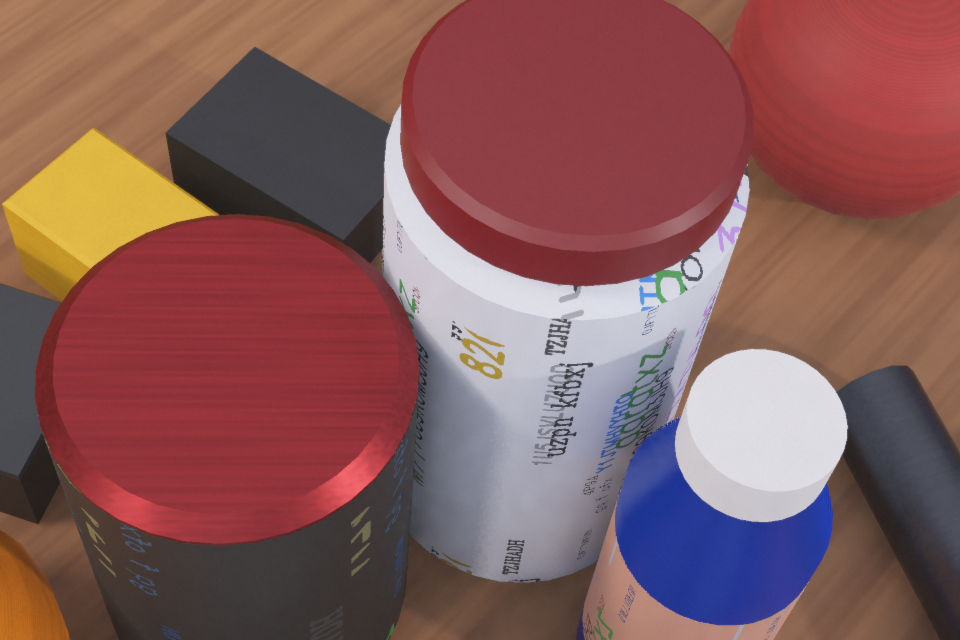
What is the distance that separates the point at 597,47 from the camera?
0.297 m

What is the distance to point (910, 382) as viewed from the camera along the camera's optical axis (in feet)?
1.342

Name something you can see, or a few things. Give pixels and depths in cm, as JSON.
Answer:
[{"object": "bottle", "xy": [722, 508], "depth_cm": 29.3}, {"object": "block", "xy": [284, 153], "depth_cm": 43.5}]

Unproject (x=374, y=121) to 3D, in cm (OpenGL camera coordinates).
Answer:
(-3.0, 5.6, -44.3)

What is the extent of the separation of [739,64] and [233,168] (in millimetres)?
143

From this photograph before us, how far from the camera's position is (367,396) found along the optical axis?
0.299 meters

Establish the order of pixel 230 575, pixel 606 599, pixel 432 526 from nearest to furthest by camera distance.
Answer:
pixel 230 575, pixel 606 599, pixel 432 526

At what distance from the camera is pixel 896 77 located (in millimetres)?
407

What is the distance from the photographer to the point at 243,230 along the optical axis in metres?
0.318

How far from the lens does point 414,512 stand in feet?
1.261

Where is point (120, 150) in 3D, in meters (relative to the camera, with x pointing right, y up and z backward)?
(-0.096, 0.045, -0.419)

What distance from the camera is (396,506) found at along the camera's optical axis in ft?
1.055

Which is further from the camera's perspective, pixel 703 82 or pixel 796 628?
pixel 796 628

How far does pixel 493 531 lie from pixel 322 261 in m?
0.089

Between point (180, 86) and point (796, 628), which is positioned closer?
point (796, 628)

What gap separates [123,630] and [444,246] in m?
0.129

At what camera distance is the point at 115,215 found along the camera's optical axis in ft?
1.338

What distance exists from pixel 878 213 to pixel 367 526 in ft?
0.651
